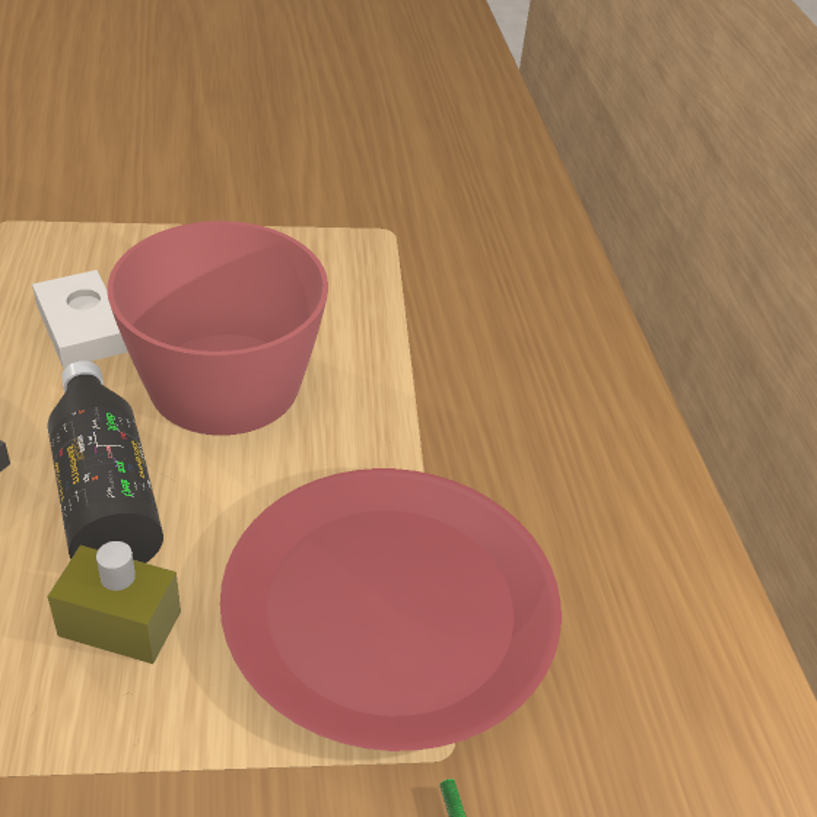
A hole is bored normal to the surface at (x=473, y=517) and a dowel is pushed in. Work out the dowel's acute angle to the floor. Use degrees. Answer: 64
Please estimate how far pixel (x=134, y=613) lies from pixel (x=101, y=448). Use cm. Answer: 13.1
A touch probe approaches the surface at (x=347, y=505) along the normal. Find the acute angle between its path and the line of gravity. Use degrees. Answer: 25
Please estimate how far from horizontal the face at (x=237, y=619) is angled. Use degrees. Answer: 26
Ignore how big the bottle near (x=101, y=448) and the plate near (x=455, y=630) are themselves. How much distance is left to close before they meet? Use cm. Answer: 4.6
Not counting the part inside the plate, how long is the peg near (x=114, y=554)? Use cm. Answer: 2.3
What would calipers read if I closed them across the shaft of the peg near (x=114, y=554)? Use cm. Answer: 2.2
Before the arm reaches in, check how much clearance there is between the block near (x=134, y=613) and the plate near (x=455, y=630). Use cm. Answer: 2.7
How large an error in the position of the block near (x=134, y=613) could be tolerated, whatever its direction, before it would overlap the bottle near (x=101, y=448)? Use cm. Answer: 0.4
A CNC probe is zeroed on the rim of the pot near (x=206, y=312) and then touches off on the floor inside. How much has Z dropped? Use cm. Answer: 10.0
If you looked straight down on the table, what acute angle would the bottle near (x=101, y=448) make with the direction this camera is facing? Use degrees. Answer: 24
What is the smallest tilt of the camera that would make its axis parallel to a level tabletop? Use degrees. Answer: 44
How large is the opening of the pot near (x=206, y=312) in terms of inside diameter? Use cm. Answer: 15.8
